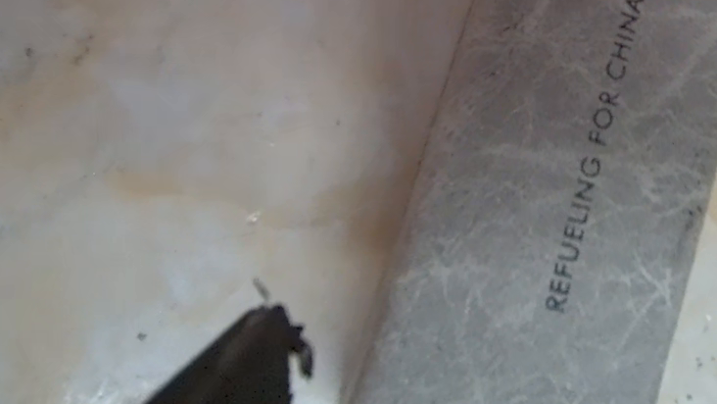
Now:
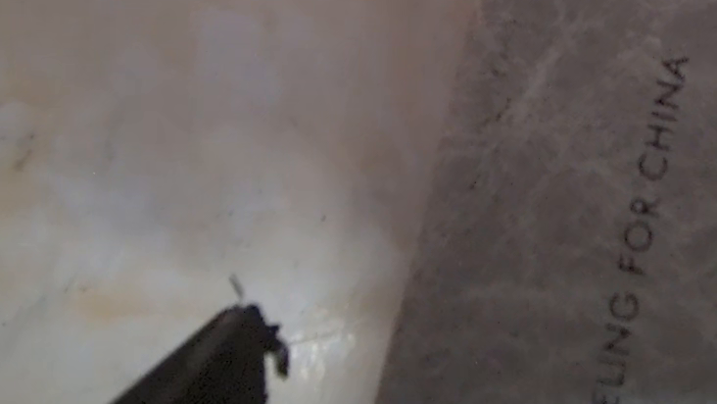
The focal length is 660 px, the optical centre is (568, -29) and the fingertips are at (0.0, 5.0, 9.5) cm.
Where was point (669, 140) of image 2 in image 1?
[627, 54]
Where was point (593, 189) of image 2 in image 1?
[575, 83]
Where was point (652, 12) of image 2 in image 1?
out of view
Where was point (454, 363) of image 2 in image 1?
[471, 200]
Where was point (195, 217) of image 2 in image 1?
[229, 115]
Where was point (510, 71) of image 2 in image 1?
out of view
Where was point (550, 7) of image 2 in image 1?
out of view
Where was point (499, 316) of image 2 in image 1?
[504, 167]
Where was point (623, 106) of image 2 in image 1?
[599, 27]
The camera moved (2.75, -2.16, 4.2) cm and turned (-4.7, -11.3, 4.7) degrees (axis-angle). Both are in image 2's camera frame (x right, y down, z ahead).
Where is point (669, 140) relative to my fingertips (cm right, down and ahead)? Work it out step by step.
Same point in image 1: (627, 54)
Lens distortion: small
Corrected for the turn = (627, 54) rotated by (4.7, 11.3, -4.7) degrees = (766, -9)
Disparity in y = -9 - 140 = -149 px
Pixels from centre = -9 - (-29) = 20 px
Depth = (focal length × move down - pixels from centre × move ahead) / disparity = (660 × (-2.16) - 20 × 4.2) / (-149) = (-1425.6 - 84) / (-149) = -1509.6 / (-149) = 10.1 cm
Right of the camera ≈ 1.5 cm
Down from the camera ≈ 2.4 cm
From the fingertips = (right, down, depth) - fingertips = (1.5, 2.4, 10.1) - (0.0, 5.0, 9.5) = (1.5, -2.6, 0.6) cm
Is that point where the fingertips would close? no
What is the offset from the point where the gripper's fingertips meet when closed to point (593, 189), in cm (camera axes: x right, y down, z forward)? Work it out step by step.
Same point in image 1: (575, 83)
Lens distortion: small
Corrected for the turn = (575, 83) rotated by (4.7, 11.3, -4.7) degrees = (713, 23)
Disparity in y = 23 - 189 = -166 px
Pixels from centre = 23 - (-29) = 52 px
Depth = (focal length × move down - pixels from centre × move ahead) / disparity = (660 × (-2.16) - 52 × 4.2) / (-166) = (-1425.6 - 218.4) / (-166) = -1644 / (-166) = 9.9 cm
Right of the camera ≈ 0.4 cm
Down from the camera ≈ 3.1 cm
From the fingertips = (right, down, depth) - fingertips = (0.4, 3.1, 9.9) - (0.0, 5.0, 9.5) = (0.4, -1.9, 0.4) cm
Is that point where the fingertips would close? maybe
